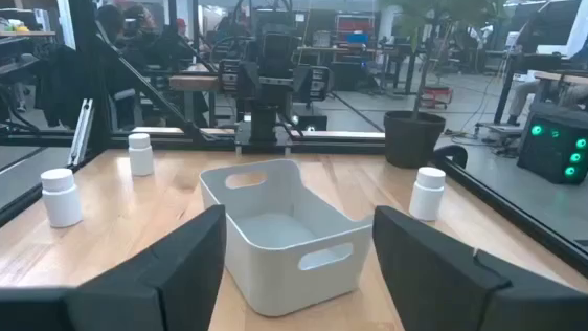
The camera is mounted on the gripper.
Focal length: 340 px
Should someone who says the white bottle @ (429, 184) appears right of the gripper in the wrist camera view be corrected?
=> no
Relative to the white bottle @ (429, 184), is a rightward gripper move in the camera view a move away from or toward it?
=> toward
